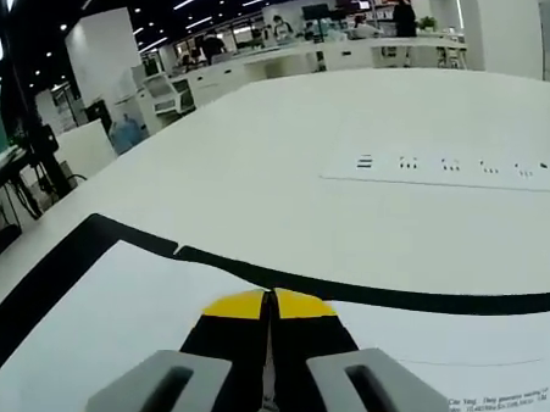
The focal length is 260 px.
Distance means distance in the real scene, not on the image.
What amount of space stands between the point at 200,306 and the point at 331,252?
8.4 centimetres

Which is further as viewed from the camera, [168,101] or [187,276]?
[168,101]

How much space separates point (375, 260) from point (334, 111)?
29.5 cm

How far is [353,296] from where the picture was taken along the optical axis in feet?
0.41

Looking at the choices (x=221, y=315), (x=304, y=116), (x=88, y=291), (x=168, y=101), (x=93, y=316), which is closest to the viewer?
(x=221, y=315)

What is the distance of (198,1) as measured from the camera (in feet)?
13.26

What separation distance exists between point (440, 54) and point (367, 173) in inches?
185.24

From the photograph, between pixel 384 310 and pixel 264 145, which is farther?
pixel 264 145

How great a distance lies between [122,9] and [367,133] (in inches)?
209.14

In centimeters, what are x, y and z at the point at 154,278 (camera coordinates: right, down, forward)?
(-8.4, 5.3, 16.2)

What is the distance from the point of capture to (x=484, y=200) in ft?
0.49

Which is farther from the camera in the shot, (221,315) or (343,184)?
(343,184)

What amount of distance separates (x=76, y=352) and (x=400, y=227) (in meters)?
0.23

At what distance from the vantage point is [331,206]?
7.57 inches

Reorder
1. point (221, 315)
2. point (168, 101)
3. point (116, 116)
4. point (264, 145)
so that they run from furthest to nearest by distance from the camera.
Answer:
point (116, 116), point (168, 101), point (264, 145), point (221, 315)

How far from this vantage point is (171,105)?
2697 mm

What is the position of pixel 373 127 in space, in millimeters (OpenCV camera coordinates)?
(124, -96, 294)

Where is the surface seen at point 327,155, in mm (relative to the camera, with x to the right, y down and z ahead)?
(55, -52, 260)

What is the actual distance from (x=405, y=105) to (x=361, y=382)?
1.284 ft

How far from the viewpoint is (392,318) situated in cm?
10.0

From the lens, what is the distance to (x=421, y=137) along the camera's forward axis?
248 millimetres

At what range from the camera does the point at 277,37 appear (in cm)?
463.7

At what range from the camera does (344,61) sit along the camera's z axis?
68.87 inches
